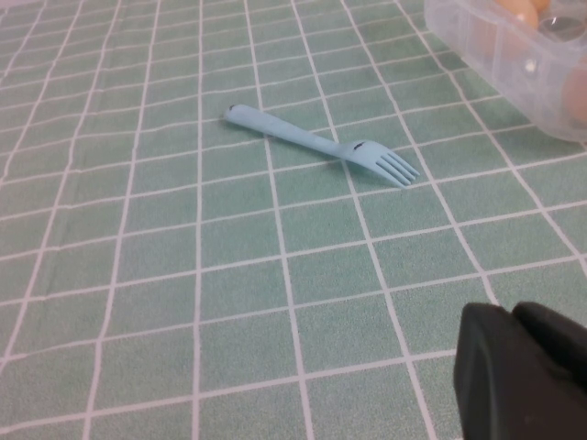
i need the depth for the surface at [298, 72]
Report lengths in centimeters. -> Roughly 46.6 centimeters
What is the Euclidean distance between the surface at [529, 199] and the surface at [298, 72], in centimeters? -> Roughly 23.0 centimeters
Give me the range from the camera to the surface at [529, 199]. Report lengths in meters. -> Roughly 0.312 meters
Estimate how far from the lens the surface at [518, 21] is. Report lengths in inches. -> Roughly 13.5 inches
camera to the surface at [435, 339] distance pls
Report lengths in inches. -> Roughly 10.0 inches
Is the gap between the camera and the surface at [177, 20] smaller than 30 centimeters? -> No
